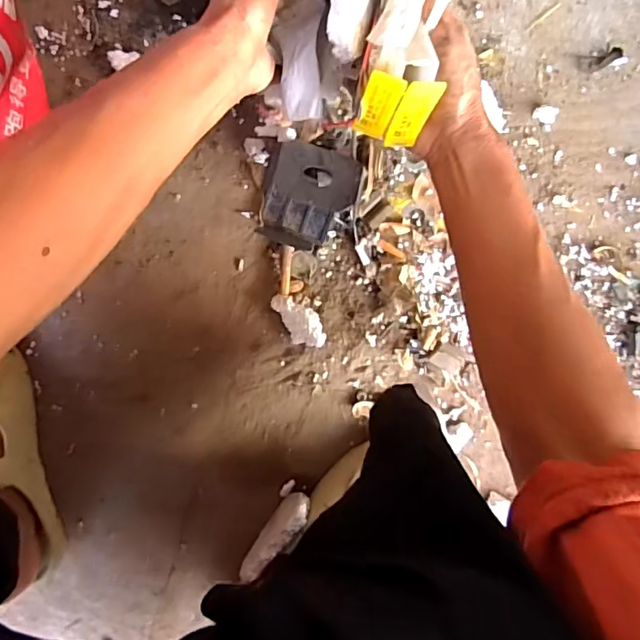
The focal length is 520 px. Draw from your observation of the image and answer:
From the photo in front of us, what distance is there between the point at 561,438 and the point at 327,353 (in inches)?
10.07

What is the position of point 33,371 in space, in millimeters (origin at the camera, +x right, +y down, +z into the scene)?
(-277, 46, 511)

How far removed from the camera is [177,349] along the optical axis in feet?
1.686

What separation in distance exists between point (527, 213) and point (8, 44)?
0.342m

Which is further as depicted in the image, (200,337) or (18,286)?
(200,337)

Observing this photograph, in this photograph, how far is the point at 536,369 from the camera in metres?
0.309

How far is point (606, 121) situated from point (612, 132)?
0.038 ft

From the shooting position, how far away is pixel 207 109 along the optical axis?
29.0 cm

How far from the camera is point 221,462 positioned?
0.544 m

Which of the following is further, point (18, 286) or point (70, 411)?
point (70, 411)

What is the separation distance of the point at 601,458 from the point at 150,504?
1.403 ft

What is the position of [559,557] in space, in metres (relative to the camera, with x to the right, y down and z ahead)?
(0.108, 0.105, 0.256)

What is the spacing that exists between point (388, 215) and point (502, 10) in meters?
0.214

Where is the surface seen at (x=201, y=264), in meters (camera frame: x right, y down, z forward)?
(-0.114, -0.056, 0.496)

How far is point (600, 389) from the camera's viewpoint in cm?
29.3

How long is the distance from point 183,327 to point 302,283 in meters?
0.123

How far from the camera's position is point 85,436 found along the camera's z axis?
533mm

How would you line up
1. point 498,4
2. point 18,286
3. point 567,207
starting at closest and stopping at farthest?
point 18,286
point 498,4
point 567,207

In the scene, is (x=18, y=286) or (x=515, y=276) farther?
(x=515, y=276)

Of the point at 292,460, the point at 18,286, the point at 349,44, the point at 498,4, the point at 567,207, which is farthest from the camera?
the point at 292,460

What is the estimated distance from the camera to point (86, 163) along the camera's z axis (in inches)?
8.92

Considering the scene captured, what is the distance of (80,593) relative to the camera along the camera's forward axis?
57.0 cm

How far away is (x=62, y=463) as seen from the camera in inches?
21.09
